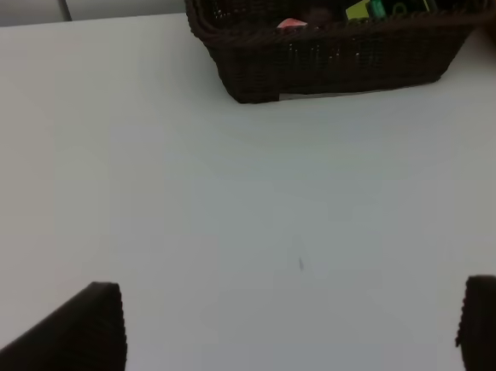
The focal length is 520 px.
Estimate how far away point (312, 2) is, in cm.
62.6
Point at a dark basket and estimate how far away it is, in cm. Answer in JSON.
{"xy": [341, 56], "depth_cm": 50.6}
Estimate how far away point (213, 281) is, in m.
0.410
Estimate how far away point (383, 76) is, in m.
0.543
